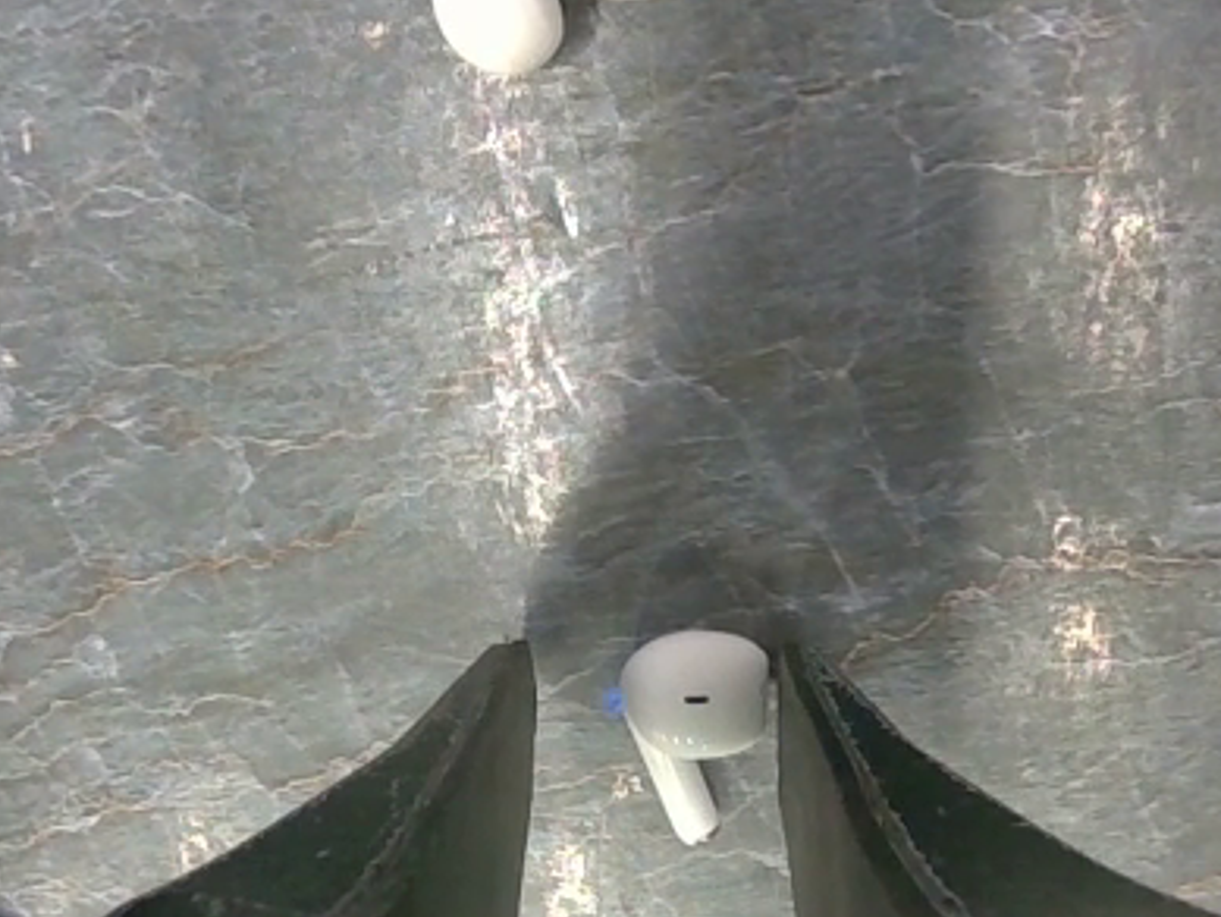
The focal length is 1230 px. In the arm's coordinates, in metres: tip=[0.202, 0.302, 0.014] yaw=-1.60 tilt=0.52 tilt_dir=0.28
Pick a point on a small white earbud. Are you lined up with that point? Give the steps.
Small white earbud: at (695, 686)
Where the gripper would land: (657, 671)
Offset right in the image ≈ 0.004 m
Offset up in the image ≈ -0.002 m
Image right, in the arm's axes = (cos(yaw), sin(yaw)) = (cos(-1.60), sin(-1.60)) = (-0.029, -1.000)
Image up, in the arm's axes = (-sin(yaw), cos(yaw)) = (1.000, -0.029)
Move = offset right · image right + offset up · image up = 0.004 · (-0.029, -1.000) + (-0.002) · (1.000, -0.029) = (-0.002, -0.004) m
New position = tip + move = (0.202, 0.302) + (-0.002, -0.004) = (0.200, 0.298) m
Length of the move = √((-0.002)² + (-0.004)²) = 0.004 m
Lined up (within 0.02 m)? 0.004 < 0.02, so yes
